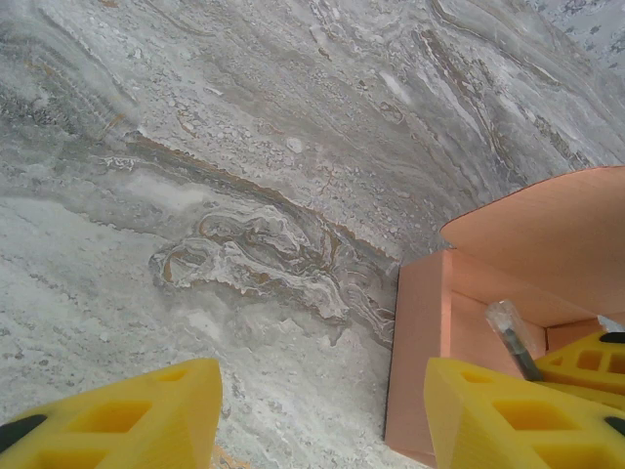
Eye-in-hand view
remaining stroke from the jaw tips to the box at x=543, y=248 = 9.6 cm
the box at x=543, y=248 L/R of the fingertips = right
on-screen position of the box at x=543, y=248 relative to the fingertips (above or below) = above
